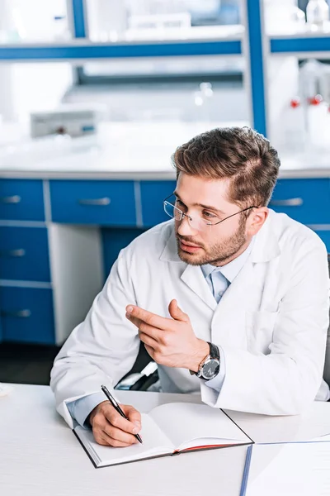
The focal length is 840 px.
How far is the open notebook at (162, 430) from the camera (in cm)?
150.5
